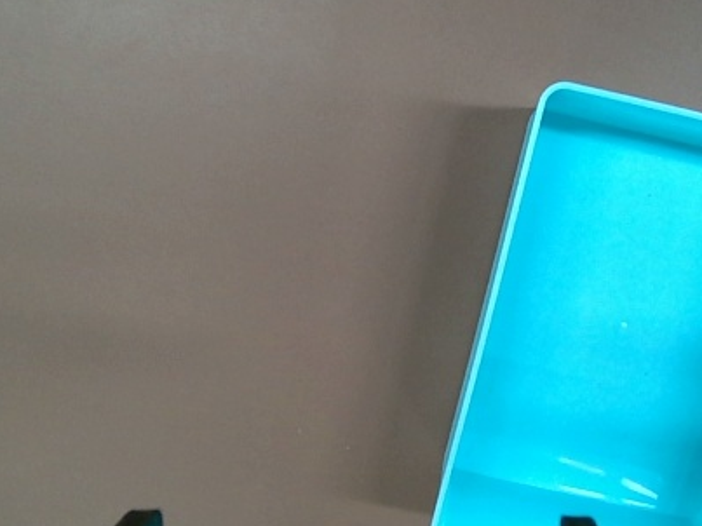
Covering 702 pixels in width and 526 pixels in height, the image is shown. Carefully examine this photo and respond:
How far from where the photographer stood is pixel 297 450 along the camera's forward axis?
1.859ft

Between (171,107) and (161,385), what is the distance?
22.6cm

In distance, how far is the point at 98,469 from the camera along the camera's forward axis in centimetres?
59.3

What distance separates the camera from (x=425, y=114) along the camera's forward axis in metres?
0.50

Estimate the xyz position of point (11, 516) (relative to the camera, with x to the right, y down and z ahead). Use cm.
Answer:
(-29.9, 22.5, 61.4)

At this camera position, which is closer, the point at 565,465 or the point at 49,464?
the point at 565,465

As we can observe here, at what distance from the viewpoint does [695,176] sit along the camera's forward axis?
1.583 ft

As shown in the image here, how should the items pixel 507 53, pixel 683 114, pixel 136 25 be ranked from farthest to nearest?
1. pixel 136 25
2. pixel 507 53
3. pixel 683 114

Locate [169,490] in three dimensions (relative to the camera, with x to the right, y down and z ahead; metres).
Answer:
(-0.155, 0.196, 0.589)

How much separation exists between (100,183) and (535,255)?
343mm

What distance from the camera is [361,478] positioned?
56.4 centimetres

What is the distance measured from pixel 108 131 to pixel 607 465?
0.48 metres

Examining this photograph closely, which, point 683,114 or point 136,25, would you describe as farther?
point 136,25

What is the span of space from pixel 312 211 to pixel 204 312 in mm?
122

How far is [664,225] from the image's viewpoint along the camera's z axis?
49.2 centimetres

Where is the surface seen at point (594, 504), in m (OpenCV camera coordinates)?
(0.200, 0.198, 0.529)

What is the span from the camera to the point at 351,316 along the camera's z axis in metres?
0.54

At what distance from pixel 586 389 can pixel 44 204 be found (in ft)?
1.49

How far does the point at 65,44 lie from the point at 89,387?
10.76 inches

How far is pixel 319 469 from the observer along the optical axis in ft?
1.86

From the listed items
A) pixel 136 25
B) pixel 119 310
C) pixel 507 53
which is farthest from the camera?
pixel 119 310

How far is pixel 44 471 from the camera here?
0.60 m
